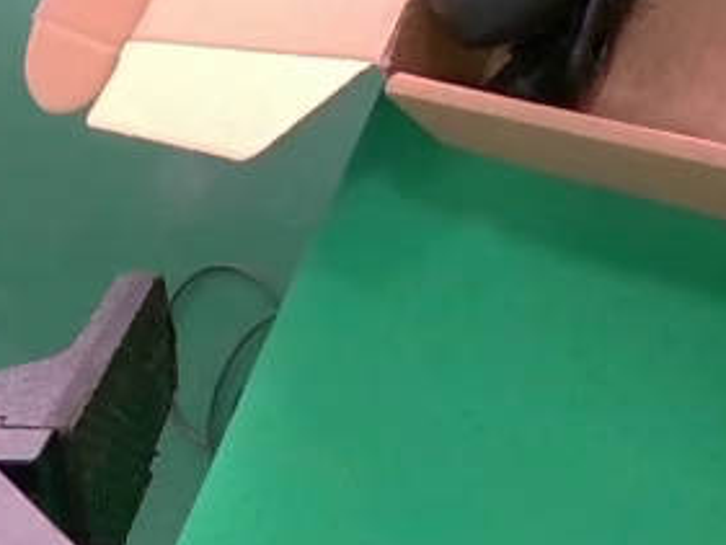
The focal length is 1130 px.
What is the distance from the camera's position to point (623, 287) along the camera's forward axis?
0.358 meters

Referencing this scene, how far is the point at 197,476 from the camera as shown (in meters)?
0.429

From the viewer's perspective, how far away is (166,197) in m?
0.468

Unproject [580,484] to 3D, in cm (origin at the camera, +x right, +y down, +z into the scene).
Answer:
(6.8, 6.6, 34.8)

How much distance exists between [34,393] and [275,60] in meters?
0.309

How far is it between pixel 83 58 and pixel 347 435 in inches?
8.12

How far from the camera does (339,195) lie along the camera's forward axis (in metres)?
0.415

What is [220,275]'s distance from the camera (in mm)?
446

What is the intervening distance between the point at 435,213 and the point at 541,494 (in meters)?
0.105

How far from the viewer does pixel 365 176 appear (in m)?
0.413

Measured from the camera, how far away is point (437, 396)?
377 mm

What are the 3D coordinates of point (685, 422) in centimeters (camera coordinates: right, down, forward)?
(10.0, 4.6, 33.9)

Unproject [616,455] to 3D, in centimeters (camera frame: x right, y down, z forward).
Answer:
(7.9, 5.7, 34.5)

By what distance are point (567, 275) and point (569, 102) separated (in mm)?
60

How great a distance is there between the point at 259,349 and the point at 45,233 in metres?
0.133

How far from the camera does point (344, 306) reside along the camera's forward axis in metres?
0.402

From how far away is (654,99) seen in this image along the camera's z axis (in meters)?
0.371

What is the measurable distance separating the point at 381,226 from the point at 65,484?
287 mm
